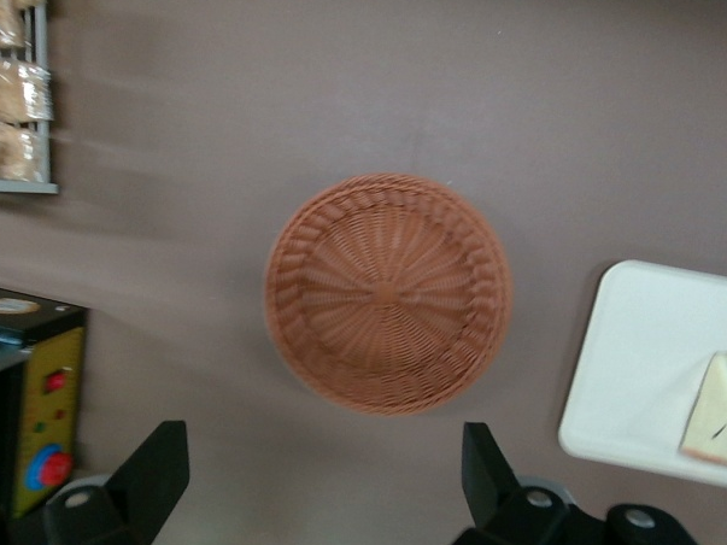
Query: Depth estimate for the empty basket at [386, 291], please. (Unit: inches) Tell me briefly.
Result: Maybe 23.6 in.
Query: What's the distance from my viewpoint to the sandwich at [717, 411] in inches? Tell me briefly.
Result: About 23.6 in from the camera.
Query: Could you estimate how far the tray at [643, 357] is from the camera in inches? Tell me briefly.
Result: That's 23.5 in.
